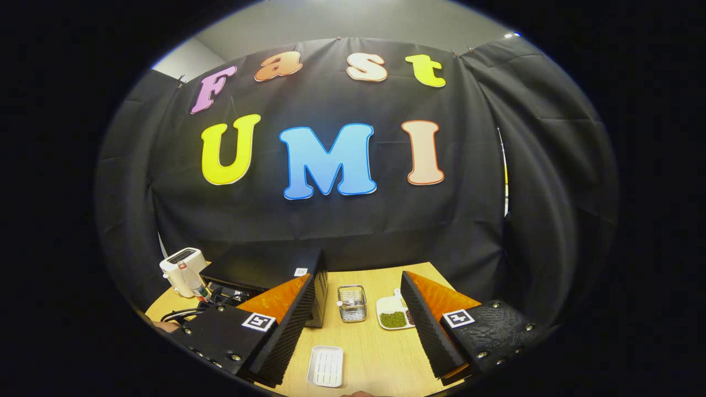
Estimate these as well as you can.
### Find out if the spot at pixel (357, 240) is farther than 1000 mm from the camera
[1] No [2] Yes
1

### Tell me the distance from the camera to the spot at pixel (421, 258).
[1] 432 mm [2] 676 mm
2

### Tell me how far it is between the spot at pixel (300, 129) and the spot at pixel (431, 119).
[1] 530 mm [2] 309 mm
1

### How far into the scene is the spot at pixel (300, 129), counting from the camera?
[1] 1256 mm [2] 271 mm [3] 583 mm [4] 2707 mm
3

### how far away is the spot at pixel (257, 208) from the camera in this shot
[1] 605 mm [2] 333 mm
1

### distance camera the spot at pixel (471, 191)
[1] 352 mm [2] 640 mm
2

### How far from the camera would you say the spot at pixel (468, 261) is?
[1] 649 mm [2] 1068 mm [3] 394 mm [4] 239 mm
1

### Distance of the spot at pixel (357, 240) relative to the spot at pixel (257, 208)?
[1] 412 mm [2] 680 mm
1

